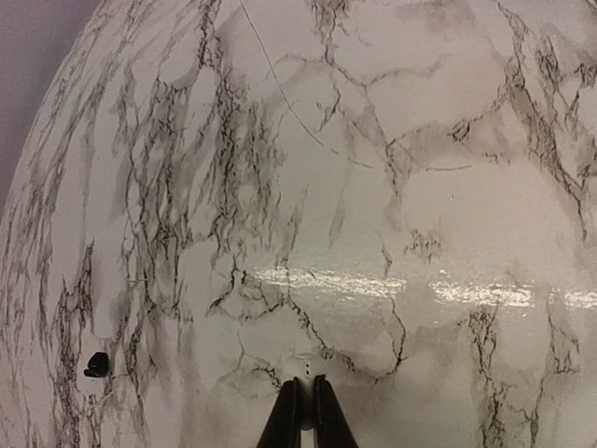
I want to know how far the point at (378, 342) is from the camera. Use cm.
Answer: It's roughly 12.9cm from the lens.
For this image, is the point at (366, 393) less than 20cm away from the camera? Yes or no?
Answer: yes
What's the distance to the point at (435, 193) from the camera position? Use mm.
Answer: Looks like 136mm.
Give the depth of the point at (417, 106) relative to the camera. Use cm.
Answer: Roughly 14.8cm from the viewpoint.
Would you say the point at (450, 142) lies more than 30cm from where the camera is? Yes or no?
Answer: no
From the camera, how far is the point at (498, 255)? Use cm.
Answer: Maybe 11.9cm.
